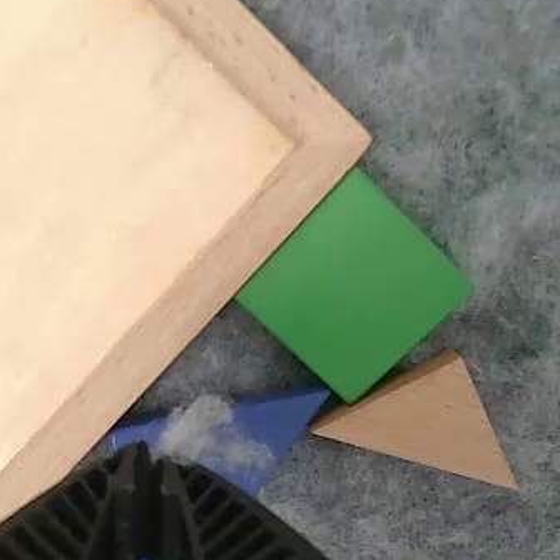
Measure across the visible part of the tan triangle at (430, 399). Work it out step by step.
Actual size ≈ 2.4 cm
Endpoints: (414, 460), (443, 354)
Apparent size = sqrt((443 - 414)^2 + (460 - 354)^2) = 110 px
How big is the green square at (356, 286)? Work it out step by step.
Actual size ≈ 3.6 cm
Endpoints: (293, 350), (416, 227)
Apparent size = sqrt((416 - 293)^2 + (350 - 227)^2) = 174 px
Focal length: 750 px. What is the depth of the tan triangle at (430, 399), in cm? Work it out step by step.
Distance from the camera = focal length * actual size / apparent size = 750 * 2.4 / 110 = 16.4 cm
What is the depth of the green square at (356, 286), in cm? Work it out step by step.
Distance from the camera = focal length * actual size / apparent size = 750 * 3.6 / 174 = 15.5 cm
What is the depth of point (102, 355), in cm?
16.4
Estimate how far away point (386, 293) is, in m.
0.16
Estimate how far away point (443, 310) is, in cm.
16.1
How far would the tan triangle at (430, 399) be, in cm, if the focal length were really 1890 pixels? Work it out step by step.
Distance from the camera = focal length * actual size / apparent size = 1890 * 2.4 / 110 = 41.2 cm
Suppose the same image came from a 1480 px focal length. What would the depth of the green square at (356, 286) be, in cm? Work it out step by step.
Distance from the camera = focal length * actual size / apparent size = 1480 * 3.6 / 174 = 30.6 cm
